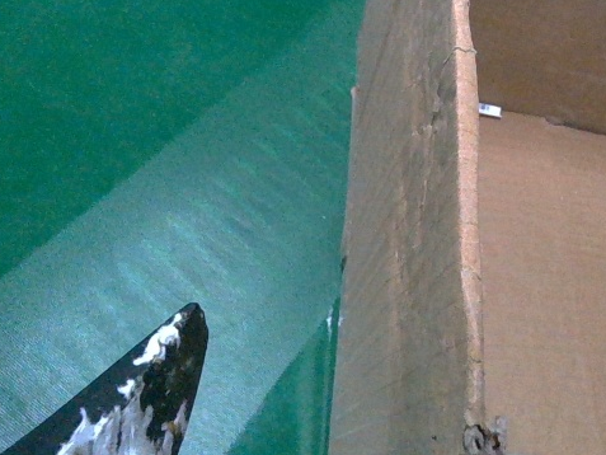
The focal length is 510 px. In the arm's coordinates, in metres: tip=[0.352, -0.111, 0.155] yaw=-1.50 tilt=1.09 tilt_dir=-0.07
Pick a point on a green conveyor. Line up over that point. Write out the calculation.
Green conveyor: at (159, 57)
Where the gripper would land: (309, 438)
Offset right in the picture ≈ -0.121 m
Offset up in the picture ≈ 0.251 m
Picture right, in the arm's axes = (cos(yaw), sin(yaw)) = (cos(-1.50), sin(-1.50)) = (0.071, -0.997)
Picture up, in the arm's axes = (-sin(yaw), cos(yaw)) = (0.997, 0.071)
Move = offset right × picture right + offset up × picture up = -0.121 × (0.071, -0.997) + 0.251 × (0.997, 0.071) = (0.242, 0.138) m
New position = tip + move = (0.352, -0.111) + (0.242, 0.138) = (0.594, 0.027) m
Length of the move = √(0.242² + 0.138²) = 0.279 m
Lined up to begin with (within 0.02 m)? 0.279 ≥ 0.02, so no
